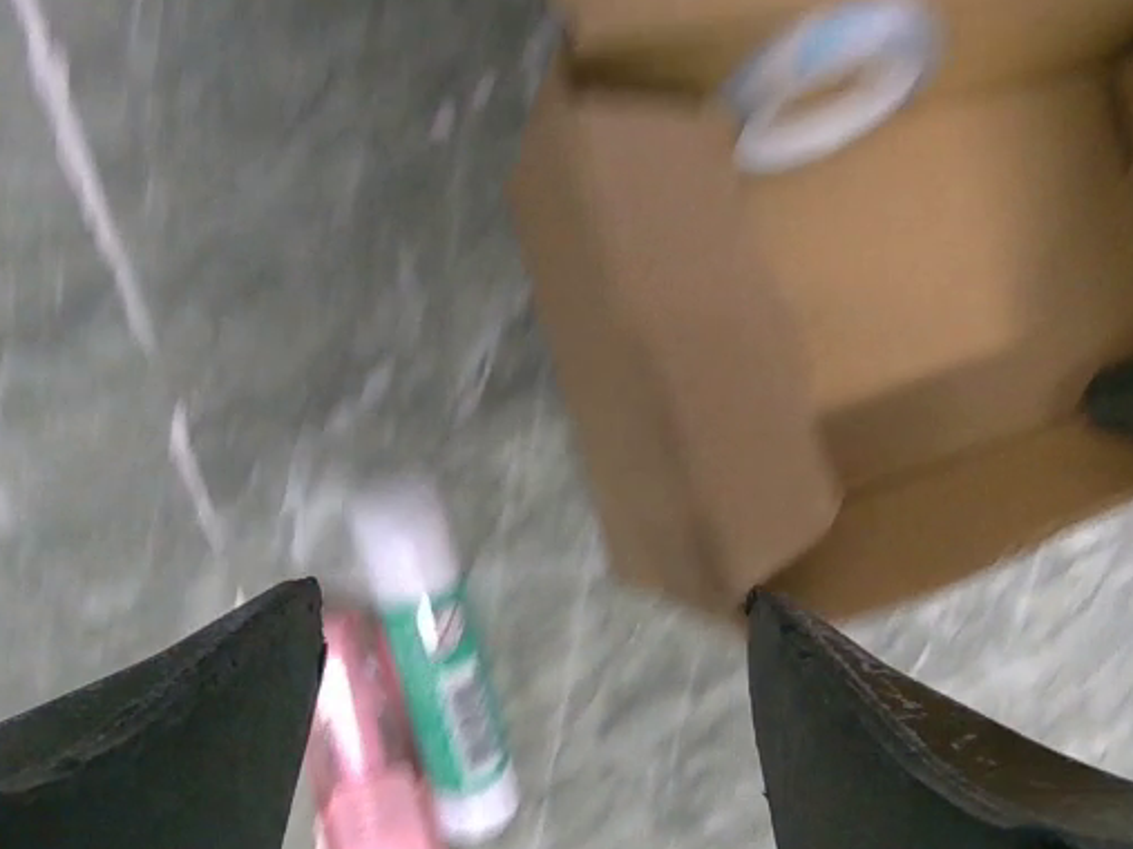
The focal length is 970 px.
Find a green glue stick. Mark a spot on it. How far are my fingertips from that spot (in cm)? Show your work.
Where the fingertips would meet: at (532, 604), depth ≈ 14.9 cm
Green glue stick: at (398, 523), depth ≈ 19.7 cm
Forward = object depth - fingertip depth = 19.7 - 14.9 = 4.8 cm
Right of the fingertips ≈ -2.9 cm
Down from the fingertips ≈ -1.1 cm
Straight-line distance = sqrt(forward^2 + right^2 + down^2) = sqrt(4.8^2 + (-2.9)^2 + (-1.1)^2) = 5.7 cm
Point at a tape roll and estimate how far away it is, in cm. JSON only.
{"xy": [861, 48], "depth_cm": 18.6}
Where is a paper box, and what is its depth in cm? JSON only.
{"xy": [834, 327], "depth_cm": 23.0}
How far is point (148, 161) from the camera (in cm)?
18.1
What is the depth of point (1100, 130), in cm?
25.3
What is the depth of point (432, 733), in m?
0.21
